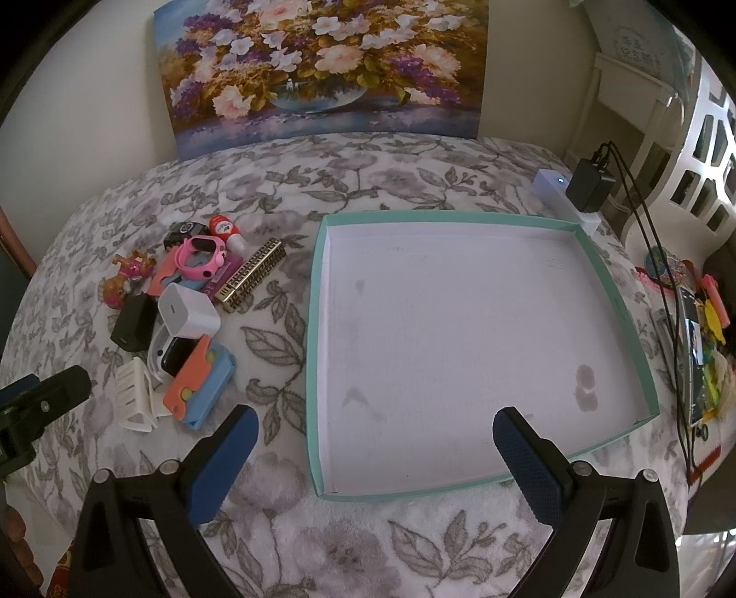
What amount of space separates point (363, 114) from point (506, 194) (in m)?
0.27

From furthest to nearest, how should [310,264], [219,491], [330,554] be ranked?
[310,264]
[330,554]
[219,491]

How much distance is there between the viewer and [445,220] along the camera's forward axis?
0.26 m

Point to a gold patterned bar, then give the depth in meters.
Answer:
[253, 275], 0.233 meters

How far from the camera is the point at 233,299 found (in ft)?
0.73

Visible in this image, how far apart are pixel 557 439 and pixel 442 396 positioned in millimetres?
102

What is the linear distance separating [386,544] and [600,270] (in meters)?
0.32

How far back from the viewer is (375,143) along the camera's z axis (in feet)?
1.25

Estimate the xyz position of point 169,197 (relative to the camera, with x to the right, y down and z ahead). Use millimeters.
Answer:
(-336, -209, 344)

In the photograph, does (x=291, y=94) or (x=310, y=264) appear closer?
(x=310, y=264)

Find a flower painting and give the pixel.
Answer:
(321, 69)

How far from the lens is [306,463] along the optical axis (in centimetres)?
17.1

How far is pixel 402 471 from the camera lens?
167mm

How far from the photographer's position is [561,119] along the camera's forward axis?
1.249 ft

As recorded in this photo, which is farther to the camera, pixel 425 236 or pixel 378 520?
pixel 425 236

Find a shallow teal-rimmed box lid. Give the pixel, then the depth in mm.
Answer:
(318, 322), 195 mm

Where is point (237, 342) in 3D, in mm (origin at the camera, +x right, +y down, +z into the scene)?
(-113, 15, 217)

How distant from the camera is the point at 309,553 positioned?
0.14 metres

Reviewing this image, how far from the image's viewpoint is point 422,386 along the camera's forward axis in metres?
0.20

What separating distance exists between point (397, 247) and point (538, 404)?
185 millimetres
